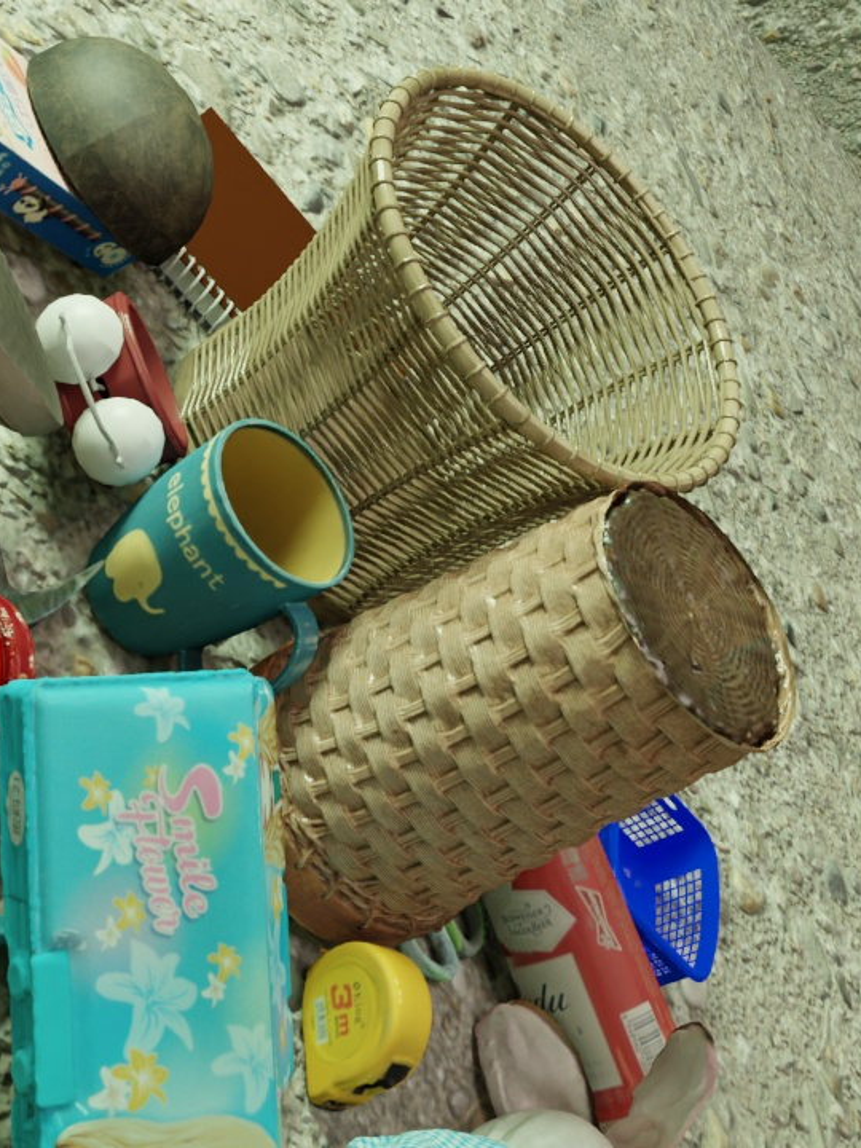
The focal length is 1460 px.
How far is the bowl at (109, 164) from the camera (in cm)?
74.6
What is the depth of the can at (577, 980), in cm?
73.7
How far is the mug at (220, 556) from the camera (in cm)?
65.2
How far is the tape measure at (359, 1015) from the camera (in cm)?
62.6
